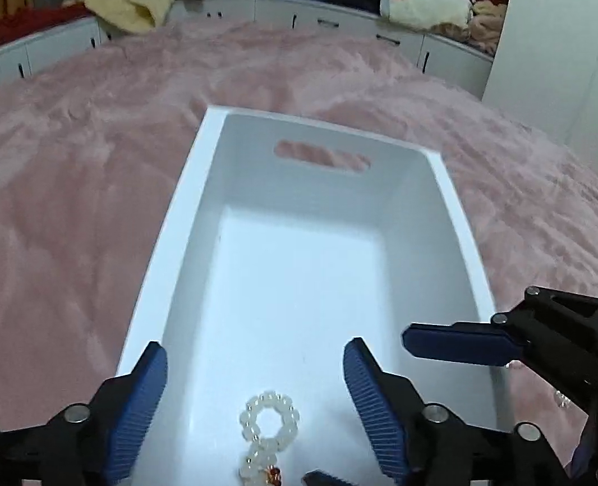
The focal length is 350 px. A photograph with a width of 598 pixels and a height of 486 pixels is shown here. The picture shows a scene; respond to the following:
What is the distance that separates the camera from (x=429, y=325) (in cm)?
15.1

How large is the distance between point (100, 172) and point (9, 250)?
12.4cm

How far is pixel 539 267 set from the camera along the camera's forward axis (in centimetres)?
34.4

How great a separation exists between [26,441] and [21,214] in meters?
0.278

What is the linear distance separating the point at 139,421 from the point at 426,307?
0.652 feet

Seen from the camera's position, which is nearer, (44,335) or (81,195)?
(44,335)

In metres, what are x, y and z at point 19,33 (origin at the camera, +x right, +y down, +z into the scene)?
(-1.084, -0.889, 0.850)

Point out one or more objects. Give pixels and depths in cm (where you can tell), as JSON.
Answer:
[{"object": "white tray", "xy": [462, 232], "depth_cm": 20.5}, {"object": "pink plush blanket", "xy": [23, 221], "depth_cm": 23.9}, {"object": "white bead bracelet", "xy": [266, 441]}]

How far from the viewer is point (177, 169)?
32.1 cm

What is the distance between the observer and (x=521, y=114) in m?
1.067

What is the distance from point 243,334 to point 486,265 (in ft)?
0.850

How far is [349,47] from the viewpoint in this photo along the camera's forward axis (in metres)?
0.649

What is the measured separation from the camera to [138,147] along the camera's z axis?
33.9 cm

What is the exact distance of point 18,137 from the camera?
0.406 metres

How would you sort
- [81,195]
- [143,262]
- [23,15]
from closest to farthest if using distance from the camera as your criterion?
[143,262] < [81,195] < [23,15]

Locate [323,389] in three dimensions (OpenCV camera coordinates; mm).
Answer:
(19, 100, 222)

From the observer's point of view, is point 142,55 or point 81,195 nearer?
point 81,195

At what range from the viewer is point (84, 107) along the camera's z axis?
0.481 meters
